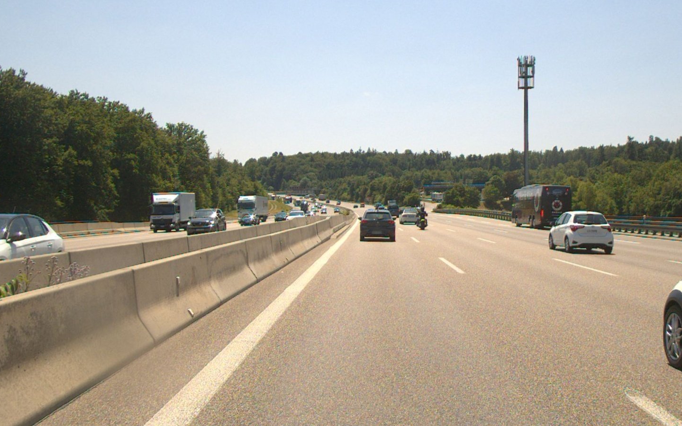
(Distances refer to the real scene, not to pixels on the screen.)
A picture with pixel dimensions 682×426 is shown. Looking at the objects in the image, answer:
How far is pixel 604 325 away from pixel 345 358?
4.07 metres

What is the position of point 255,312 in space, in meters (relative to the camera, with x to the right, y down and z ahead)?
(-1.23, 1.36, 11.11)

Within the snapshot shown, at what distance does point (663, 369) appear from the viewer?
7.19 metres

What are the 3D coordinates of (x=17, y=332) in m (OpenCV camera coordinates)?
(-2.29, 0.81, 5.59)

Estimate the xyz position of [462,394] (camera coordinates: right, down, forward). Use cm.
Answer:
(102, 144, 635)

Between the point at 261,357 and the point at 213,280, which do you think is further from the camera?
the point at 213,280

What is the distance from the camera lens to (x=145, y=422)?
551 cm

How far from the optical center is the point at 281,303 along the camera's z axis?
1220 centimetres

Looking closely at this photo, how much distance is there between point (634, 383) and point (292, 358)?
3275 millimetres

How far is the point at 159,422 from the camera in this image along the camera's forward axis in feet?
18.0

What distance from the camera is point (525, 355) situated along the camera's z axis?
7.90 m

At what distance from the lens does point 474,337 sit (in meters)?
8.98

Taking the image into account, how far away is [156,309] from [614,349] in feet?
16.9

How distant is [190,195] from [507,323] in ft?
219

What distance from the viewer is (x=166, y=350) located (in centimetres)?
823

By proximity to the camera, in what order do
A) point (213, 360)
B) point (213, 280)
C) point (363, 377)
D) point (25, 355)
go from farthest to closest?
point (213, 280)
point (213, 360)
point (363, 377)
point (25, 355)

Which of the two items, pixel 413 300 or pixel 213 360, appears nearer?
pixel 213 360

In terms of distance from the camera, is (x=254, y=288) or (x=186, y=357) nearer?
(x=186, y=357)

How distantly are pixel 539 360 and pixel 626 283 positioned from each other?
9.22 metres

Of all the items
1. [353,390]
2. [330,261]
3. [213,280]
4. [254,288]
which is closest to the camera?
[353,390]

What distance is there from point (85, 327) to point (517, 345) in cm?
454

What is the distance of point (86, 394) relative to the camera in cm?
621

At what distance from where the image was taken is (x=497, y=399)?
6.09 meters
